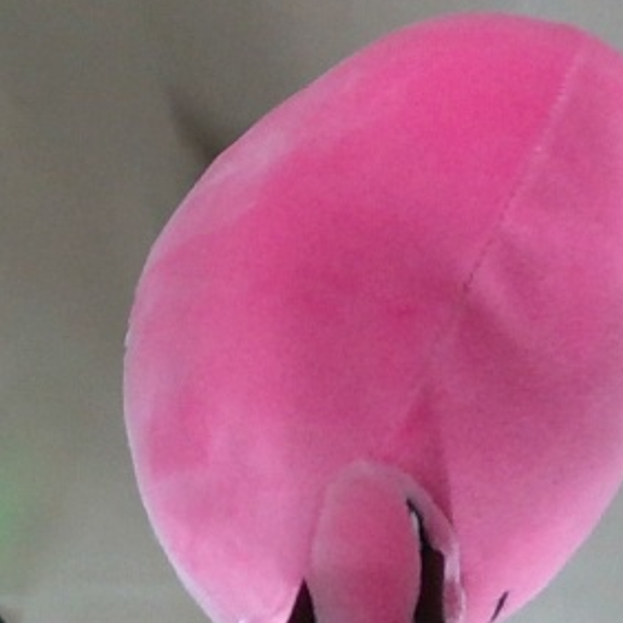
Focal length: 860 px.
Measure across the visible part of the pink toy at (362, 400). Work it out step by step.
True size ≈ 15.1 cm
Edges: (213, 617), (607, 46)
Size in the image = sqrt((607 - 213)^2 + (617 - 46)^2) = 694 px
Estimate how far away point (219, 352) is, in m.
0.17
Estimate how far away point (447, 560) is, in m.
0.14
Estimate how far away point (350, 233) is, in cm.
17.2
